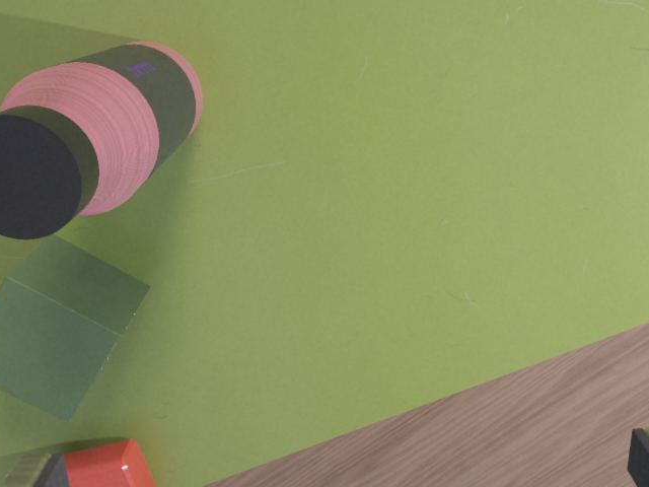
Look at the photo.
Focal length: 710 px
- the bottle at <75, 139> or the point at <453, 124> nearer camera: the bottle at <75, 139>
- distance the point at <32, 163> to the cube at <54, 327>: 5 inches
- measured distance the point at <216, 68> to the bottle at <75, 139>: 5 inches
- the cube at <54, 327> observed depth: 11 inches
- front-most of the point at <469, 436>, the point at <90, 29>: the point at <90, 29>
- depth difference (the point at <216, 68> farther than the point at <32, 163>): 4 inches
